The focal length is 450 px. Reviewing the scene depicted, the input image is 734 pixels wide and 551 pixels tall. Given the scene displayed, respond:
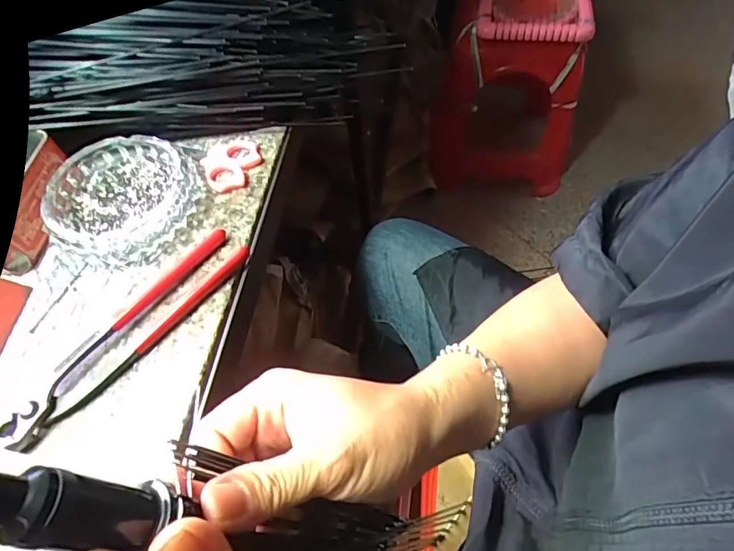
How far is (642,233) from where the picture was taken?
0.891 feet

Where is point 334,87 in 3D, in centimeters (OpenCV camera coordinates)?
(-3.3, -19.4, 46.6)

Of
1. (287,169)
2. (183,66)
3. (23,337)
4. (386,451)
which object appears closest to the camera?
(386,451)

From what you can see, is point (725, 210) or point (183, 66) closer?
point (725, 210)

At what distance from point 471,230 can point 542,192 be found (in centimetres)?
23.8

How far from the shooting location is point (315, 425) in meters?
0.191

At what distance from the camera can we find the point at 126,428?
0.297 metres

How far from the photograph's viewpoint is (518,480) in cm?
34.0

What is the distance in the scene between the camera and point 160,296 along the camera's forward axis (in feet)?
1.152

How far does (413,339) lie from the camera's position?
0.525 m

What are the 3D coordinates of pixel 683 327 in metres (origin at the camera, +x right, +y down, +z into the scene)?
(0.134, 0.022, 0.191)

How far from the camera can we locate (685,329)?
0.621ft

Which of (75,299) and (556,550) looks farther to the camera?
(75,299)

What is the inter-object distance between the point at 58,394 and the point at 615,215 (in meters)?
0.415

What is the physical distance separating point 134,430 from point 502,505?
26.2cm

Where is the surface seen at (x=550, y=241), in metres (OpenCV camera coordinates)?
(0.515, -0.095, 1.270)

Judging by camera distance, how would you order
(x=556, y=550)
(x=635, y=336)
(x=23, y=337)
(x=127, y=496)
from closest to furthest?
(x=127, y=496)
(x=635, y=336)
(x=556, y=550)
(x=23, y=337)

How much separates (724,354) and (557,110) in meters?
1.123

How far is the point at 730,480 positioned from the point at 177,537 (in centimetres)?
18.9

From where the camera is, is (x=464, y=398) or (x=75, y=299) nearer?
(x=464, y=398)

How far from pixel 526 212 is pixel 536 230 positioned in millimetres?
64

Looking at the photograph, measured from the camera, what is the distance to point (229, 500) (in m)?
0.150

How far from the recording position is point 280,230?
1.076 m
